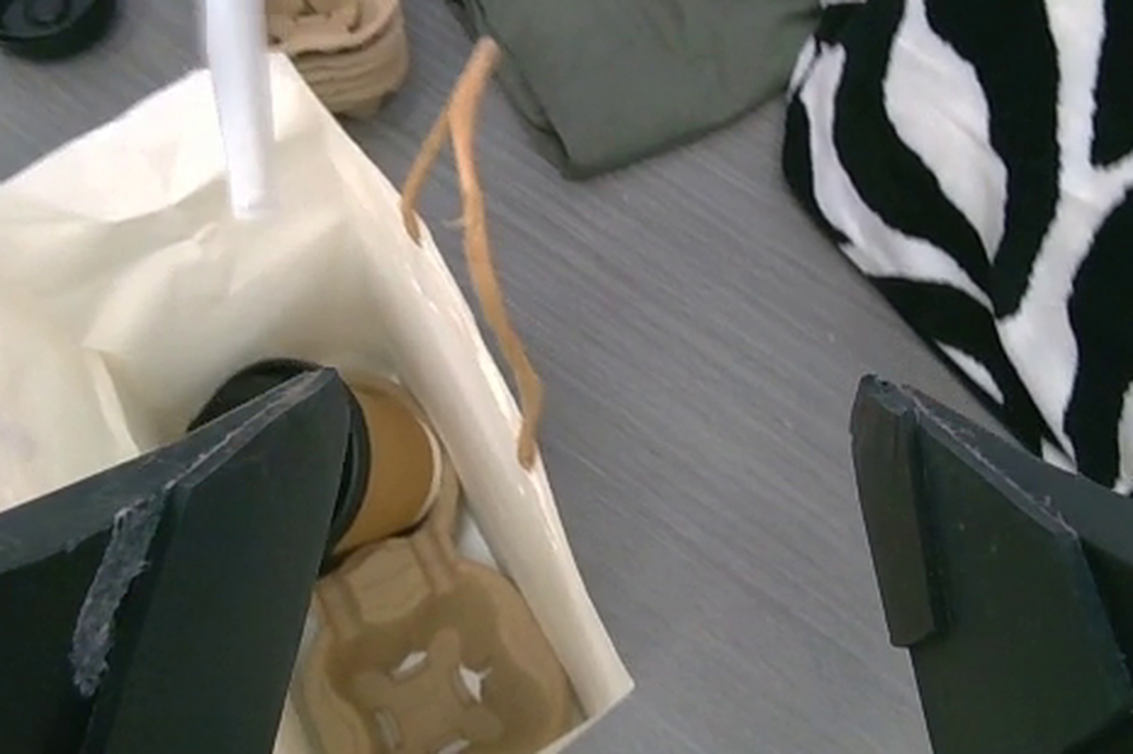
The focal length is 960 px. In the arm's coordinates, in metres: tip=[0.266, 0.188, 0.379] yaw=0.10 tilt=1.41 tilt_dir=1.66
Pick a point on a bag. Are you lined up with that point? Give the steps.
Bag: pixel (88, 293)
Going straight down, the gripper lands at: (566, 580)
Error right in the picture ≈ -0.165 m
Error up in the picture ≈ 0.100 m
Picture right, in the arm's axes = (cos(yaw), sin(yaw)) = (cos(0.10), sin(0.10)) = (0.995, 0.100)
Picture up, in the arm's axes = (-sin(yaw), cos(yaw)) = (-0.100, 0.995)
Move = error right * picture right + error up * picture up = -0.165 * (0.995, 0.100) + 0.100 * (-0.100, 0.995) = (-0.174, 0.083) m
New position = tip + move = (0.266, 0.188) + (-0.174, 0.083) = (0.092, 0.271) m
Length of the move = sqrt((-0.174)^2 + 0.083^2) = 0.193 m
Lined up (within 0.02 m)? 0.193 >= 0.02, so no
